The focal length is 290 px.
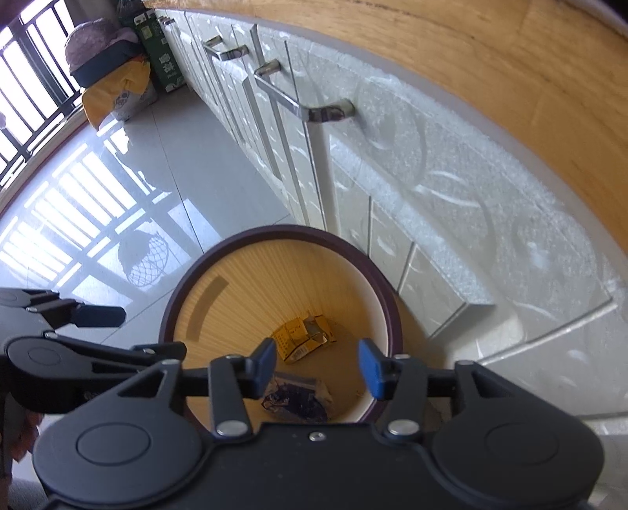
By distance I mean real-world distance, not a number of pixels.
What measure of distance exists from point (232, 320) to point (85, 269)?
2.166 ft

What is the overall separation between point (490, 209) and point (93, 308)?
10.20 inches

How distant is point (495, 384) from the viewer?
0.07 m

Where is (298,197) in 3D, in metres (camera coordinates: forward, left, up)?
(0.411, 0.032, 0.106)

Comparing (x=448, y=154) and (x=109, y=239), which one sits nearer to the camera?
(x=448, y=154)

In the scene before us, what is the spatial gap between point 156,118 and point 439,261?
127.1 cm

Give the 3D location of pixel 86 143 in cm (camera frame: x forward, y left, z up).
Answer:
(104.9, 122.6, 67.1)

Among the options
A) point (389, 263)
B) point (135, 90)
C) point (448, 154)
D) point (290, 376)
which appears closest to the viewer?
point (448, 154)

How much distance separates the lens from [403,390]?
72mm

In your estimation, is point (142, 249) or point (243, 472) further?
point (142, 249)

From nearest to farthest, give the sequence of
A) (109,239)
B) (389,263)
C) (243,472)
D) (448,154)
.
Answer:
1. (243,472)
2. (448,154)
3. (389,263)
4. (109,239)

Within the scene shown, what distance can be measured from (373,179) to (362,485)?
177 millimetres

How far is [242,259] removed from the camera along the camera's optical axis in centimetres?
33.4

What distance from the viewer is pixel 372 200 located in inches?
8.10

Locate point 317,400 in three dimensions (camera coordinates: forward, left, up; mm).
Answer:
(429, 5, -203)

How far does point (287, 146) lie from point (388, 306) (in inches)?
8.22

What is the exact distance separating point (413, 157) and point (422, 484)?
13.3cm

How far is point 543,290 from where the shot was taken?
9.5 centimetres

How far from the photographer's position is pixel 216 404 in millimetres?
63

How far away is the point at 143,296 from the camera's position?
0.61m

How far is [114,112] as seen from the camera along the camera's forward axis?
90.7 cm

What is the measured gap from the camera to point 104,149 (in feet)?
3.15

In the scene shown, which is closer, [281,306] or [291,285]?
[291,285]
